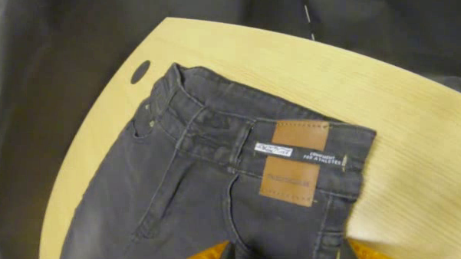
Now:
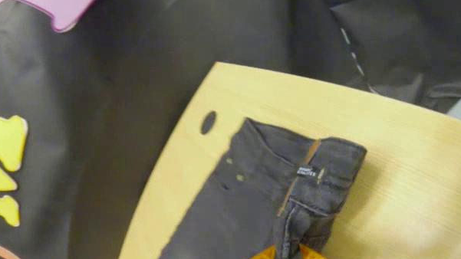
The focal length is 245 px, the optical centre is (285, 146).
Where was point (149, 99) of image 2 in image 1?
[91, 48]
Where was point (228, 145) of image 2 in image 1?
[150, 91]
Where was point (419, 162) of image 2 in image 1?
[349, 107]
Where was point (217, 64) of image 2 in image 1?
[167, 19]
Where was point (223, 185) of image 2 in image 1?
[136, 133]
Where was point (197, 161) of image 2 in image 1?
[120, 111]
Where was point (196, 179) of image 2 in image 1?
[115, 131]
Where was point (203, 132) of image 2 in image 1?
[133, 81]
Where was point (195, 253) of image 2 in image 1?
[101, 213]
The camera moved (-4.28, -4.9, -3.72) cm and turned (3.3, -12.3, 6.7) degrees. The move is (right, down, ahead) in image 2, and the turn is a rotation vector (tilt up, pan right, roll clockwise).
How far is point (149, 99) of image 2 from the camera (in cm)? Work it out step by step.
In image 1: (91, 48)
Lens distortion: too large to triangulate
Estimated depth ≈ 51.7 cm
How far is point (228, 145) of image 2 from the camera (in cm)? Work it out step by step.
In image 1: (150, 91)
Lens distortion: too large to triangulate
Estimated depth ≈ 40.9 cm
